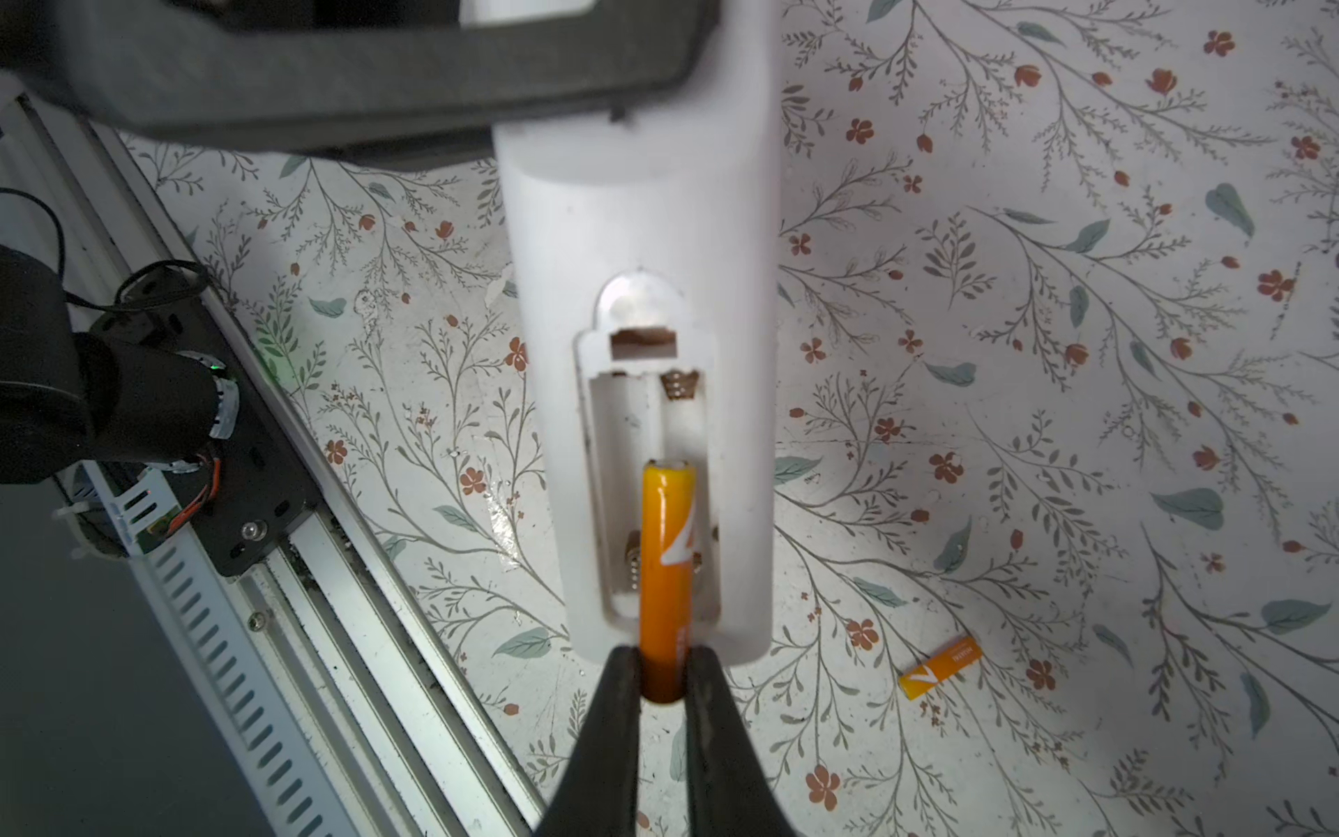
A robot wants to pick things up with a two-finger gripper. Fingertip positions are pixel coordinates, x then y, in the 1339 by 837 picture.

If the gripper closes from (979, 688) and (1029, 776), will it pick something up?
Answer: No

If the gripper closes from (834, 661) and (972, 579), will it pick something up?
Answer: No

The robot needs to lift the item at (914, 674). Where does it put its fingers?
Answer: [[916, 633], [954, 695]]

